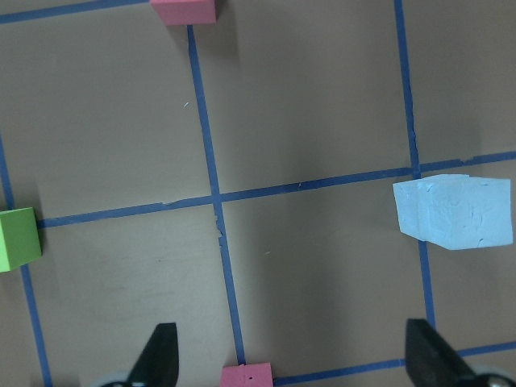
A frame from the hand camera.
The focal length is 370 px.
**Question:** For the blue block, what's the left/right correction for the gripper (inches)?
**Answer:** 6.2 in to the right to line up with the blue block.

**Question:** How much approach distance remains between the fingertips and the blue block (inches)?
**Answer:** Roughly 7.0 in ahead of the tips.

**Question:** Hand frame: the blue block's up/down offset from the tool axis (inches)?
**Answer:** Offset is 0.9 in up.

